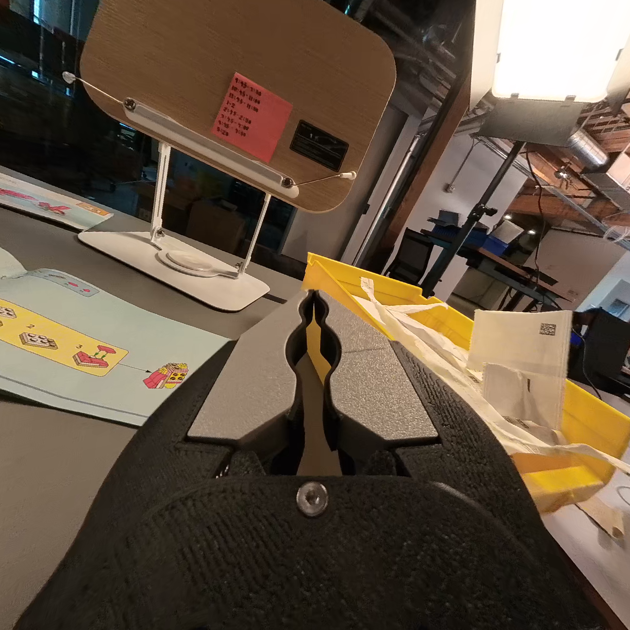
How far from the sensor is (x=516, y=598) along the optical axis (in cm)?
3.9

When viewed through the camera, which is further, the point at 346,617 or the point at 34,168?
the point at 34,168

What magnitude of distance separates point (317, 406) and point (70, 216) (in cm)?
42.4

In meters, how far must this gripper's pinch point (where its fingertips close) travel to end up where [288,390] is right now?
0.085

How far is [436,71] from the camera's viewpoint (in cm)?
271.9

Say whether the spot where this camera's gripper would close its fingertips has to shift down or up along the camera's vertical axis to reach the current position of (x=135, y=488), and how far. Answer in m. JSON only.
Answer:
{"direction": "down", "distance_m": 0.050}

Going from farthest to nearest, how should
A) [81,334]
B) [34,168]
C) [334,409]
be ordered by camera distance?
1. [34,168]
2. [81,334]
3. [334,409]

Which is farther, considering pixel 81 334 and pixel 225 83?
pixel 225 83

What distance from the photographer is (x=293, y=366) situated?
0.344 ft

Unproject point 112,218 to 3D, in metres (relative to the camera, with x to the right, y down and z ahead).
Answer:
(-0.335, -0.159, 0.437)

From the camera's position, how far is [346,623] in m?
0.037

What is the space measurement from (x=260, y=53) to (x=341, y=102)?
11.2 centimetres

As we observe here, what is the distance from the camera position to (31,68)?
2.762 metres

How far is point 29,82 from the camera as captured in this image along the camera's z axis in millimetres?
2754

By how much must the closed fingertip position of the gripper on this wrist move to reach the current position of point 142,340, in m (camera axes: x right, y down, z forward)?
(-0.144, 0.035, 0.069)

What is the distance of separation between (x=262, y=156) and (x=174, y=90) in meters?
0.122

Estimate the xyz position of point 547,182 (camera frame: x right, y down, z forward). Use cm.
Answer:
(406.6, -231.8, 461.6)

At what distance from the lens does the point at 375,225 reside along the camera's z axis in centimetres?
421.9

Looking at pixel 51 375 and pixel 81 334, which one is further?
pixel 81 334

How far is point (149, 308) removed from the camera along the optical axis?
0.874 ft

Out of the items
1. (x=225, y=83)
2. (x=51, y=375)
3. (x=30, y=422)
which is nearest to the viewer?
(x=30, y=422)

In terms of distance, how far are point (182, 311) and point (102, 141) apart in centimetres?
415.0

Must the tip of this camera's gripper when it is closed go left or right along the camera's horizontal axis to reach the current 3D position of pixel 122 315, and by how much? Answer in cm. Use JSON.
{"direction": "left", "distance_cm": 17.1}

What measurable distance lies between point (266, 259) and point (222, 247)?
92.5cm

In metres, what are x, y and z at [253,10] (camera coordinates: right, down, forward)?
(-0.073, -0.362, 0.315)

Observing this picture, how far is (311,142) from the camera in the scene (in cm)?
34.3

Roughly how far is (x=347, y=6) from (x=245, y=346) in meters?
3.655
